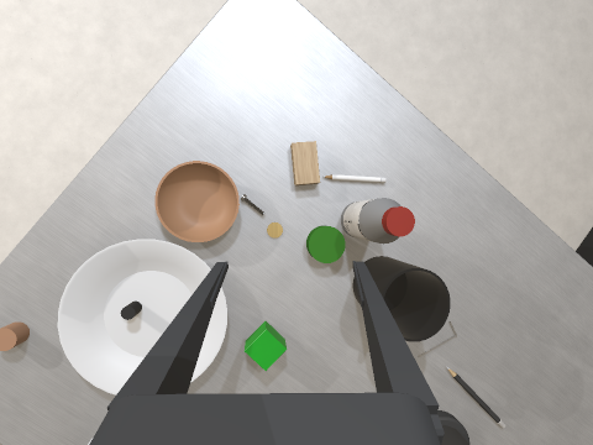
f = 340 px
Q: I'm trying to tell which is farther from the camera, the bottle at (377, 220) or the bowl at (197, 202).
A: the bowl
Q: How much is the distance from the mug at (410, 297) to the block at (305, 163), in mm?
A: roughly 235 mm
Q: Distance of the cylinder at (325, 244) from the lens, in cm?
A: roughly 45.5 cm
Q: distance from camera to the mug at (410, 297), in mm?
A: roughly 473 mm
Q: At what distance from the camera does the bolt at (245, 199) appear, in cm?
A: roughly 46.2 cm
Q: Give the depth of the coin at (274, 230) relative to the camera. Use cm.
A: roughly 47.1 cm
